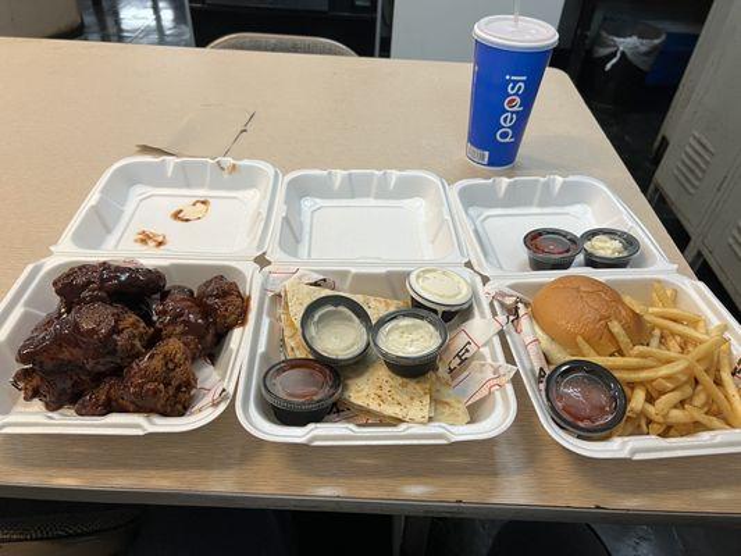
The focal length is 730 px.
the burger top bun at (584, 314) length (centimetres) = 10.5
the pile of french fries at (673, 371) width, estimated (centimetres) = 12.0
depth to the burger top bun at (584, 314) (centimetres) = 63.7
